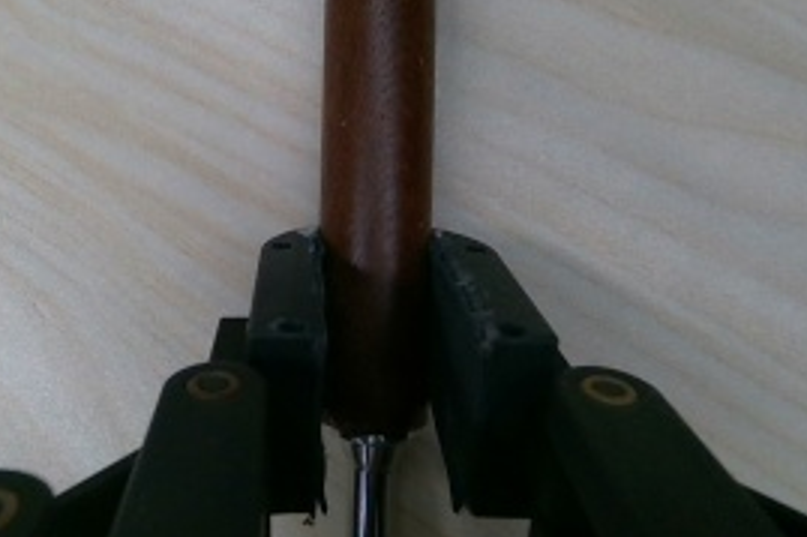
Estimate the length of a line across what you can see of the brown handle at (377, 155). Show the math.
Physical size ≈ 1.4 cm
Endpoints: (321, 154), (429, 156)
Size in pixels = sqrt((429 - 321)^2 + (156 - 154)^2) = 108 px
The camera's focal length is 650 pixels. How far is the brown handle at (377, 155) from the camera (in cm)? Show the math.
Depth = focal length * physical size / size in pixels = 650 * 1.4 / 108 = 8.4 cm
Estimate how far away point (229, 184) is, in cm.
11.4
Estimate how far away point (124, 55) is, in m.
0.12
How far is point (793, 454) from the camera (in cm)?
10.5
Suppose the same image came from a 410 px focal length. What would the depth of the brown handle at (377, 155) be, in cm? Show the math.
Depth = focal length * physical size / size in pixels = 410 * 1.4 / 108 = 5.3 cm
